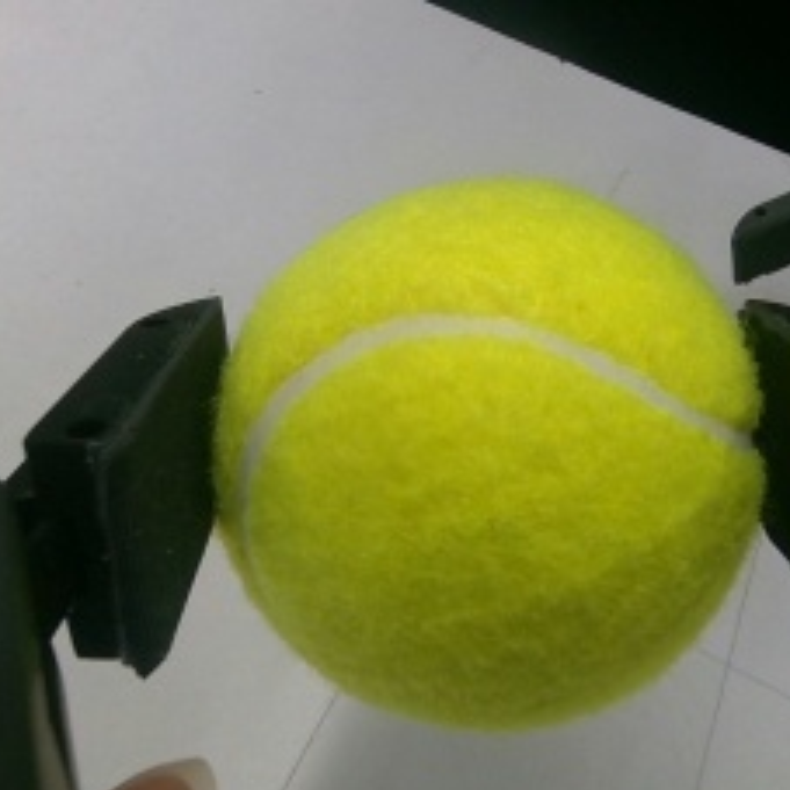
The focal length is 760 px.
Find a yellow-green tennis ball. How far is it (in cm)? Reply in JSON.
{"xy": [488, 475], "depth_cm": 8.1}
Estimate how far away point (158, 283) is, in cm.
25.1
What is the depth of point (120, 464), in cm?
7.6
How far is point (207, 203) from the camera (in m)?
0.28
